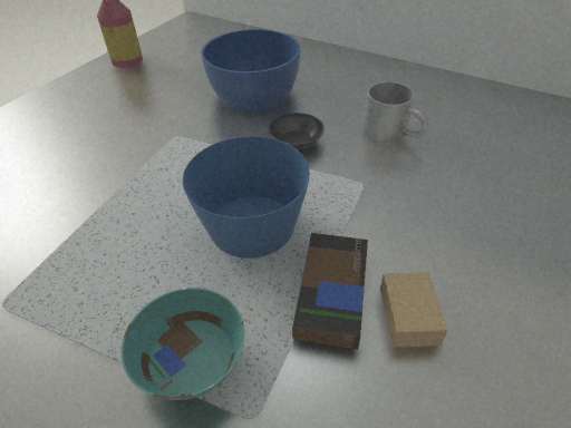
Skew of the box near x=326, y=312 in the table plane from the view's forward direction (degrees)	12
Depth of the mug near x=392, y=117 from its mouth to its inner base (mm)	63
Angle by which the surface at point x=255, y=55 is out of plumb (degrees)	15
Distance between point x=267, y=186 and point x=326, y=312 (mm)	219
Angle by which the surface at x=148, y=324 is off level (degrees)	66
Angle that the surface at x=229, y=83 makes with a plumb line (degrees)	6
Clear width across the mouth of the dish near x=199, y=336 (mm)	114
